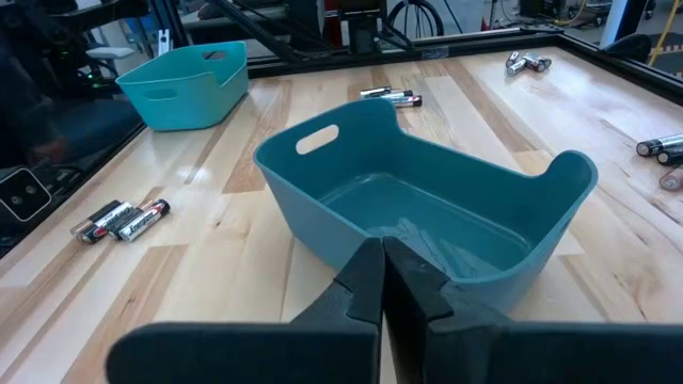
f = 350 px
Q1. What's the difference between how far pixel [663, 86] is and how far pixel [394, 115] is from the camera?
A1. 119 millimetres

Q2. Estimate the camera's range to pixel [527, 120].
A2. 426 millimetres

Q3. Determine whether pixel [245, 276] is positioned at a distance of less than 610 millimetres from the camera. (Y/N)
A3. Y

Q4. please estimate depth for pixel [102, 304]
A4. 259 millimetres

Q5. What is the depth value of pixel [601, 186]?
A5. 308 millimetres

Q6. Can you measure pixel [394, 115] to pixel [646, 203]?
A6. 222 millimetres

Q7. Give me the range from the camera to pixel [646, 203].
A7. 284 millimetres

